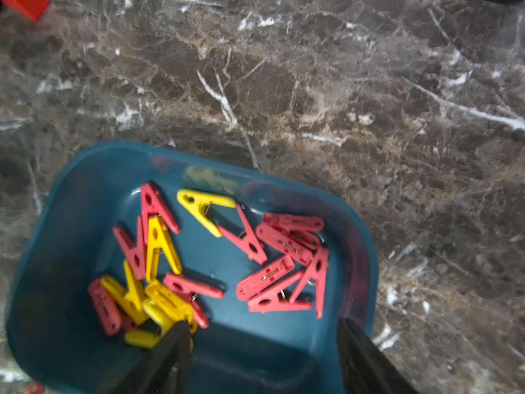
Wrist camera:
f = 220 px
depth at the yellow clothespin at x=195, y=200 ... 21.7 centimeters.
the red clothespin at x=256, y=282 range from camera ... 20.1 centimeters.
left/right shift for the yellow clothespin at x=195, y=200 ... 6.6 centimeters left.
